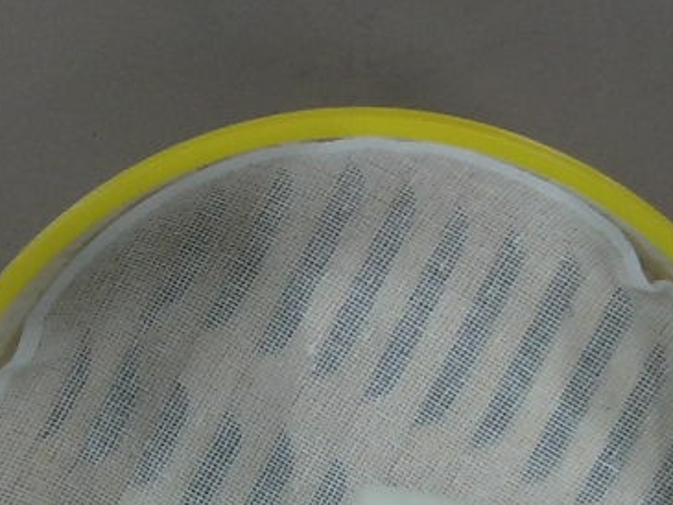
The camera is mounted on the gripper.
**Question:** The spot at (354,17) is how far from the camera? Measure in mm. Digits only.
**Answer:** 253

**Question:** Compute the depth of the spot at (531,408) in camera coordinates. Measure in mm. Digits only.
**Answer:** 224

**Question:** the depth at the spot at (216,270)? Measure in mm. Digits only.
**Answer:** 228

